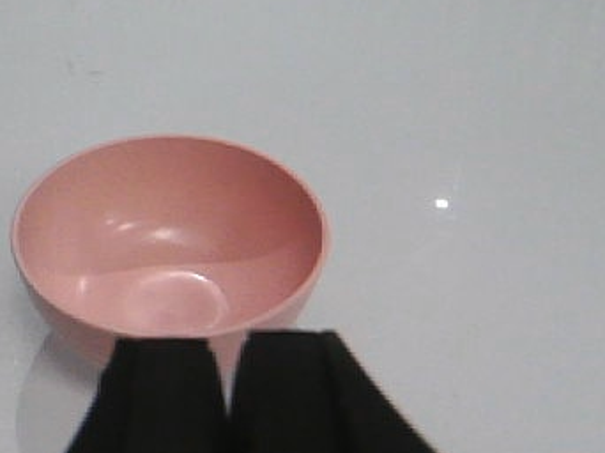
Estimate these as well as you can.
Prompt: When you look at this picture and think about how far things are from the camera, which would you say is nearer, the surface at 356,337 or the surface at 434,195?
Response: the surface at 356,337

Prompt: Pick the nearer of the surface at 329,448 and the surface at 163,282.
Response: the surface at 329,448

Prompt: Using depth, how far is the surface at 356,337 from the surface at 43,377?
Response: 5.5 inches

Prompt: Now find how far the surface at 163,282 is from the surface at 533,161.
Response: 9.8 inches

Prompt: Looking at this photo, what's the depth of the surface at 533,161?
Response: 21.1 inches

